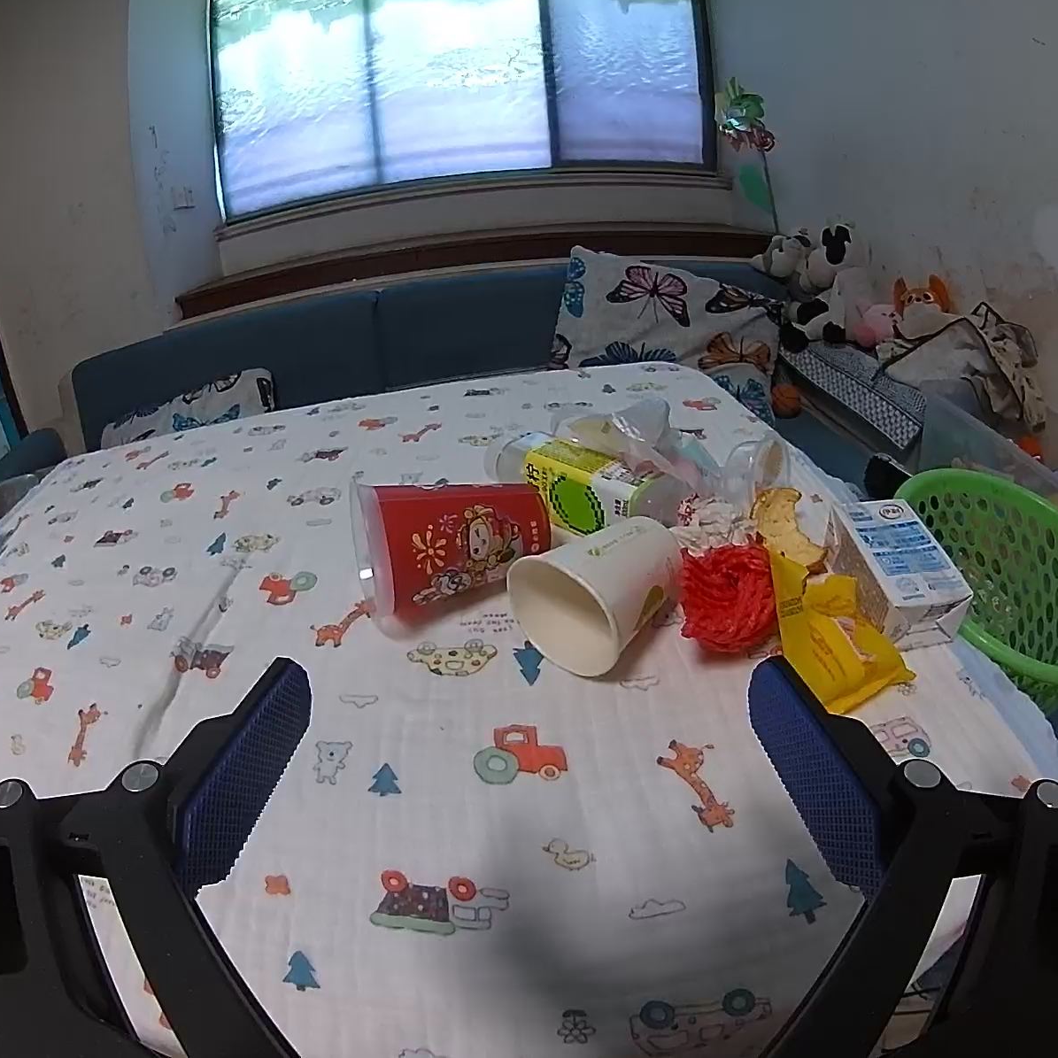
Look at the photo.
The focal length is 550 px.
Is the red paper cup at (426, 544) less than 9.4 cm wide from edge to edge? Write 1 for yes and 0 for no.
1

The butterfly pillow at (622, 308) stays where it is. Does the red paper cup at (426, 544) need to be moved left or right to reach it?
right

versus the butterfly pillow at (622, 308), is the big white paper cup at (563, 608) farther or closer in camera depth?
closer

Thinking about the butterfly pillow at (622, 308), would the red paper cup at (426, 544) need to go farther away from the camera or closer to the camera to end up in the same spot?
farther

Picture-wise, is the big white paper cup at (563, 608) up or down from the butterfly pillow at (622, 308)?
down

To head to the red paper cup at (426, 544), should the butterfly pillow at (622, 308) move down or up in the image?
down

